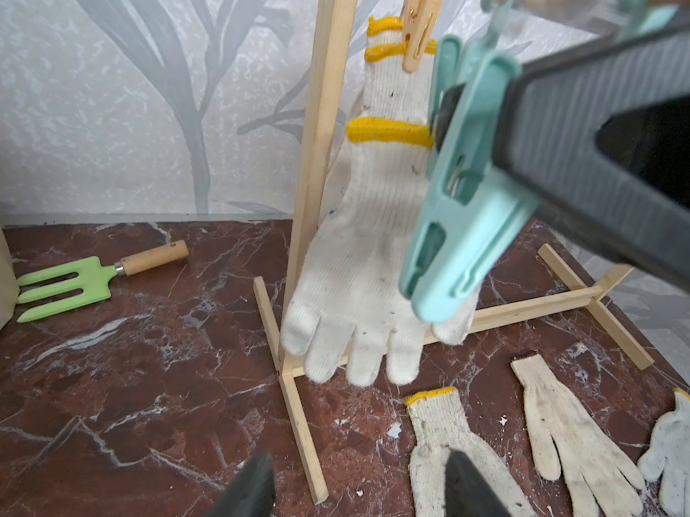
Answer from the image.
Q1. Does the teal clip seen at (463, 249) fall inside the left half of the frame?
A1. no

Q2. From the middle of the image, which direction, right or left, should a sideways sweep go so that it reaches the border having never met the teal clip?
A2. left

